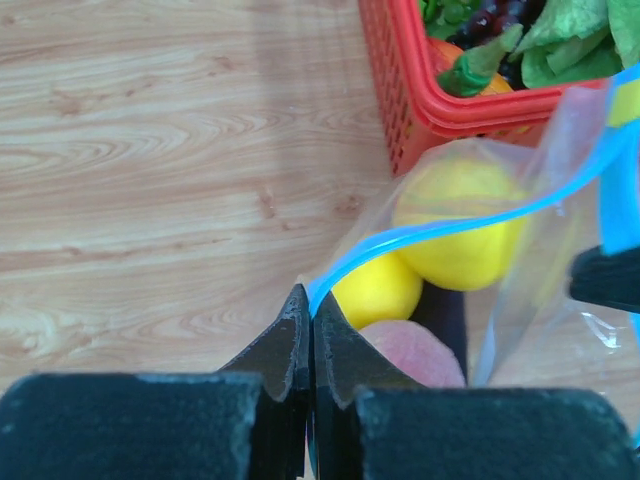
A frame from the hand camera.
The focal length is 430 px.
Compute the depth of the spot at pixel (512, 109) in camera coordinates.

Around 23.0 cm

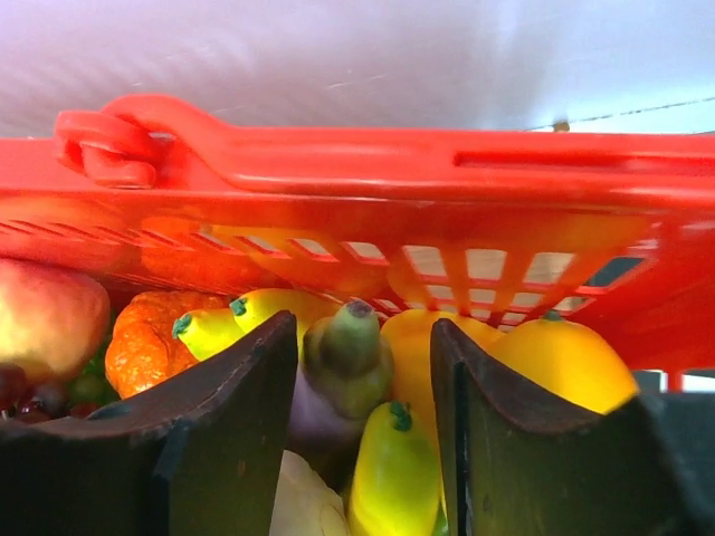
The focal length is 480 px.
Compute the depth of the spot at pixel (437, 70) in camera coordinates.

Around 25.1 cm

